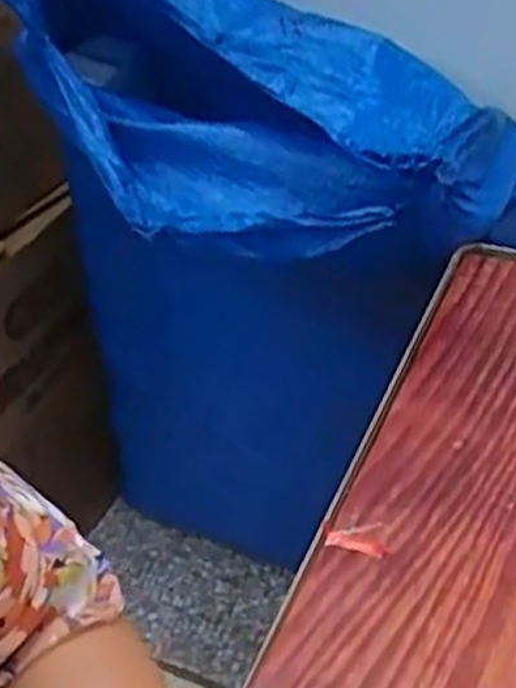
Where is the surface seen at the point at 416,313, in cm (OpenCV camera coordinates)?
(14.8, -2.8, 84.1)

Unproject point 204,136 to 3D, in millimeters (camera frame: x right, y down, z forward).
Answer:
(-49, -192, 848)

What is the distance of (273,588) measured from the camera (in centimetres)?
126.8

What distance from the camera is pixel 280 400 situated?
1.098m

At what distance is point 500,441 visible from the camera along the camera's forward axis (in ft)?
1.867

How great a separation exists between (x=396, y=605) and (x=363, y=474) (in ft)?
0.303

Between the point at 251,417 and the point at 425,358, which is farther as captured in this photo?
the point at 251,417

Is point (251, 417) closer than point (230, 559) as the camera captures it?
Yes

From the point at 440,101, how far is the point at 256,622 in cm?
77.9

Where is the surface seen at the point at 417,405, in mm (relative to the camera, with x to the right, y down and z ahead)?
(107, 41, 600)

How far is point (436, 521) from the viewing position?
0.527 metres

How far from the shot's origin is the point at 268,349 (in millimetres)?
1041

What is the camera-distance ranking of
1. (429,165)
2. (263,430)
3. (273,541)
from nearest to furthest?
(429,165) → (263,430) → (273,541)

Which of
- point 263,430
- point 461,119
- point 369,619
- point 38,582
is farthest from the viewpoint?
point 263,430

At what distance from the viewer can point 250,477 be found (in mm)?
1223

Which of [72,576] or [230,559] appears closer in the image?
[72,576]

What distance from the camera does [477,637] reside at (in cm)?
46.3

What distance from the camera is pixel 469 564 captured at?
50.4 cm

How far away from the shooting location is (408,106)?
2.484 feet

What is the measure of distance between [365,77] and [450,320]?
0.775ft

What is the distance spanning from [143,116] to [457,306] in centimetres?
36.7

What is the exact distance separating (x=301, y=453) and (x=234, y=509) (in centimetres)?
18.7

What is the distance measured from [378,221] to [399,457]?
0.207 metres
